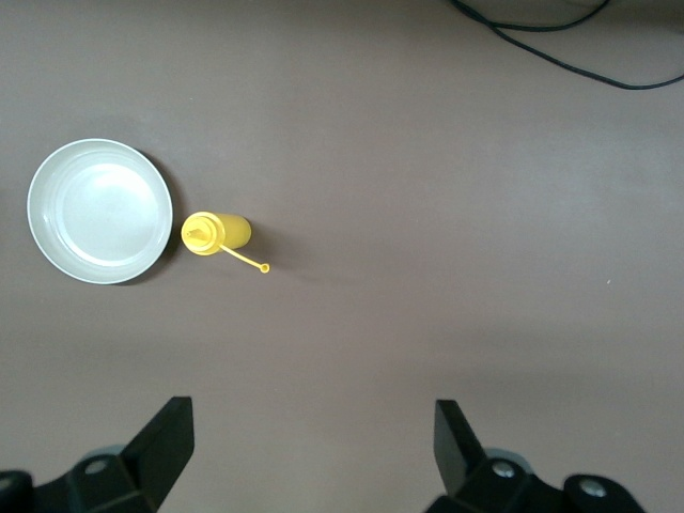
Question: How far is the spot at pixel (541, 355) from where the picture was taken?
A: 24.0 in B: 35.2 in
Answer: A

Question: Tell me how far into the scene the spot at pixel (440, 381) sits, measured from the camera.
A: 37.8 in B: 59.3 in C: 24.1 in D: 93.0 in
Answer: C

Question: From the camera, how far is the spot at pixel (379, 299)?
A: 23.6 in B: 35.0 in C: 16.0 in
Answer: A

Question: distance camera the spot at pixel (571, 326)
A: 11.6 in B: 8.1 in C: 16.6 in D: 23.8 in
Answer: D

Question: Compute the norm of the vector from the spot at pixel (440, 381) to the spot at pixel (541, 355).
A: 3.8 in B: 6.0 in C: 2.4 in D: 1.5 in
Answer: B

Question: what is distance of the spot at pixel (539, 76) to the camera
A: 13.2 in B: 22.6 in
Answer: B

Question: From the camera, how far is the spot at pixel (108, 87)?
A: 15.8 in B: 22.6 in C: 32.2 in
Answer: B

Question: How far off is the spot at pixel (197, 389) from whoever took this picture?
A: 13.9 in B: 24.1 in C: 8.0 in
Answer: B

